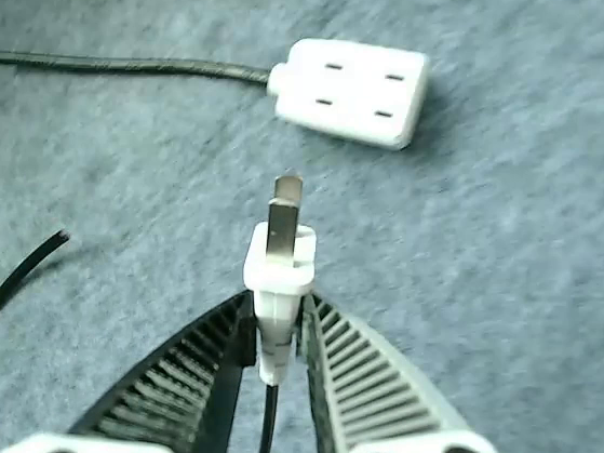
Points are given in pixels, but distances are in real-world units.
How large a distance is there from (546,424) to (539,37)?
0.14 m

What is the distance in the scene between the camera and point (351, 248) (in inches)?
7.68

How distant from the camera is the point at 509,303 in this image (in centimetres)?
18.5

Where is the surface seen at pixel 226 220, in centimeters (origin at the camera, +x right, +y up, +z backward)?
(-3.2, 0.3, -20.5)

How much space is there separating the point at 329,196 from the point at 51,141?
130 millimetres

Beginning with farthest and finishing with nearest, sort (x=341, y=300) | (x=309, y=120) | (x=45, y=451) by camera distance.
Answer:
1. (x=341, y=300)
2. (x=309, y=120)
3. (x=45, y=451)

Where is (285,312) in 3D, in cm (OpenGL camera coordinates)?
(-0.4, -2.2, -12.2)

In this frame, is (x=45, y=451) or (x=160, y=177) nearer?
(x=45, y=451)

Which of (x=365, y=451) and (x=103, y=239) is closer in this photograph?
(x=365, y=451)

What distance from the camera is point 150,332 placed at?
214 millimetres

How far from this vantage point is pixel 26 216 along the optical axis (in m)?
0.22

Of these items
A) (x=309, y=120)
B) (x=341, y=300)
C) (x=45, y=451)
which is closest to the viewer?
(x=45, y=451)

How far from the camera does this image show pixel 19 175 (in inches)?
8.81

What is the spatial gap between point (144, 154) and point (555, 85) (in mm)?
163

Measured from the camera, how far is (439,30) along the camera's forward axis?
0.18m

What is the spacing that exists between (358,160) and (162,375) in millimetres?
123

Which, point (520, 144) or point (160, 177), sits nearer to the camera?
point (520, 144)

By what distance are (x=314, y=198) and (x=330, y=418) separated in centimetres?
12.0

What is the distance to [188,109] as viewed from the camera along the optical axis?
205 mm

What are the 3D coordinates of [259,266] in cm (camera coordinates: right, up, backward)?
(-1.0, -1.0, -11.7)

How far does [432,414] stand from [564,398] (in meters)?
0.13

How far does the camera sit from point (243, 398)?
0.679ft

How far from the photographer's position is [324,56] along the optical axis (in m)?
0.17
